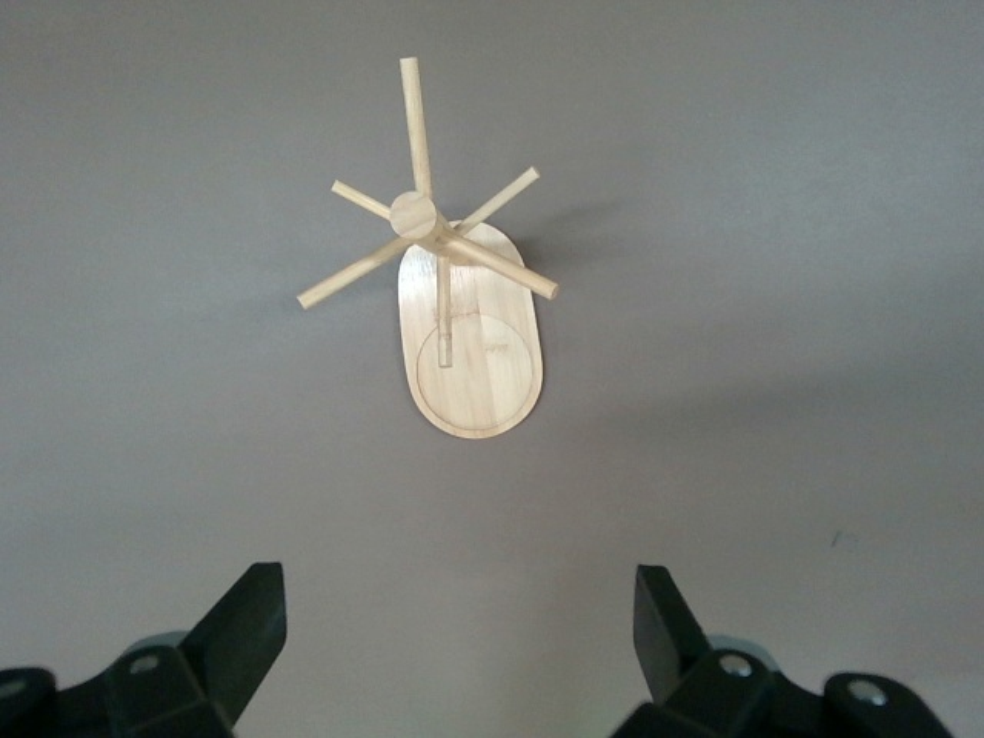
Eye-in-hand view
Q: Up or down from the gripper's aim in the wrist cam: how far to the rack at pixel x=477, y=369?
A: Looks like 2.9 centimetres up.
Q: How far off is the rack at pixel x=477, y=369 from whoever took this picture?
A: The rack at pixel x=477, y=369 sits about 60.6 centimetres away.
